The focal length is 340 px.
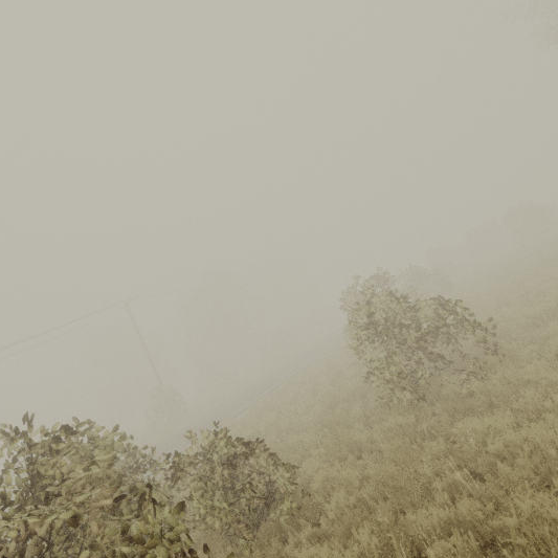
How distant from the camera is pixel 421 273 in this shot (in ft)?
76.1

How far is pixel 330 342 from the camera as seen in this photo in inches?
1135

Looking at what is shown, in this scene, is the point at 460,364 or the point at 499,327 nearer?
the point at 460,364

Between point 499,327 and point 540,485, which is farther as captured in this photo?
point 499,327

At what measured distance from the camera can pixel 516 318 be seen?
10256 mm

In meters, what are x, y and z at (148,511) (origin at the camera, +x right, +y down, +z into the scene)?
(-1.51, 2.67, 3.70)

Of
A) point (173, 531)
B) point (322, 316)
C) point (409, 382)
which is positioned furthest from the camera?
point (322, 316)

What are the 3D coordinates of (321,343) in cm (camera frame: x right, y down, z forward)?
(380, 604, 3102)

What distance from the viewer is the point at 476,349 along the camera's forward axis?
8.81m

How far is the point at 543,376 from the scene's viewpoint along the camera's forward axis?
20.0ft

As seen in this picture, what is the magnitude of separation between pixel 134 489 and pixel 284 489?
2443 mm

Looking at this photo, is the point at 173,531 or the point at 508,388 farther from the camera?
the point at 508,388

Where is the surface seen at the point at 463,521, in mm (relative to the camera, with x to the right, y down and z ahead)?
(2135, 2852, 4036)

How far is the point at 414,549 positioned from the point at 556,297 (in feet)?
29.8

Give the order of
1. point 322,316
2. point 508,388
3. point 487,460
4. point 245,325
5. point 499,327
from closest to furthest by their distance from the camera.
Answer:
point 487,460 < point 508,388 < point 499,327 < point 245,325 < point 322,316

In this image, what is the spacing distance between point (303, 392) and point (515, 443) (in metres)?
10.8

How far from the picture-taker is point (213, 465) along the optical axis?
18.8 ft

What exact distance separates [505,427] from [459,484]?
1093mm

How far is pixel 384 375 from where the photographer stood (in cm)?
779

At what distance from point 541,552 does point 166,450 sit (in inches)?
667
